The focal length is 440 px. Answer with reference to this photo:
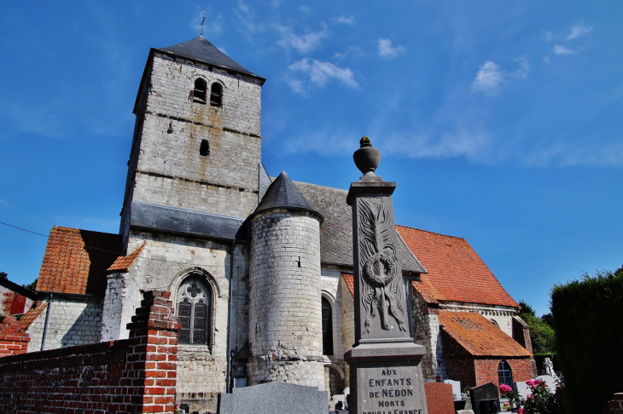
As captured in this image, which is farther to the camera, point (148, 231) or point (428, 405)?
point (148, 231)

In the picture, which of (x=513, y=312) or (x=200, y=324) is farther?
(x=513, y=312)

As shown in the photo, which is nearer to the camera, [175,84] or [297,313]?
[297,313]

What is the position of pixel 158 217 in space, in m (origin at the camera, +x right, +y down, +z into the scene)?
(-5.01, 0.35, 14.55)

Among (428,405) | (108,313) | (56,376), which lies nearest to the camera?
(56,376)

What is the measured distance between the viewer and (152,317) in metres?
4.28

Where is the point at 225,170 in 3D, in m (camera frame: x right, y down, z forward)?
(-3.27, -1.38, 16.95)

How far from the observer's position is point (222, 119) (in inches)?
699

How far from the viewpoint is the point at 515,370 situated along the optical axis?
55.8 feet

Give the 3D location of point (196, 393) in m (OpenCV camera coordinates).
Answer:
(-3.33, 5.40, 12.88)

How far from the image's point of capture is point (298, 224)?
14.5 metres

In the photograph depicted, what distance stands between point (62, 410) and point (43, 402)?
1.98ft

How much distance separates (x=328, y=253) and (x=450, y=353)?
5.83 meters

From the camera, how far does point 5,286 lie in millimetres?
12258

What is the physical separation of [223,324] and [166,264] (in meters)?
2.57

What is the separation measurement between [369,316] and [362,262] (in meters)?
0.68

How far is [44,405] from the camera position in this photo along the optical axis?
546cm

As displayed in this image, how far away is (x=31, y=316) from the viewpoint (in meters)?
12.7

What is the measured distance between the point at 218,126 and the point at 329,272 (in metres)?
7.17

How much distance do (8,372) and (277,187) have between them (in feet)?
32.9

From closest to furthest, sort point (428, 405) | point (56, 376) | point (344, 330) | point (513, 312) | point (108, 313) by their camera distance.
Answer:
1. point (56, 376)
2. point (428, 405)
3. point (108, 313)
4. point (344, 330)
5. point (513, 312)

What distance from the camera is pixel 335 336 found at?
15578 millimetres

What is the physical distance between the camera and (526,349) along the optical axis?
64.6 feet
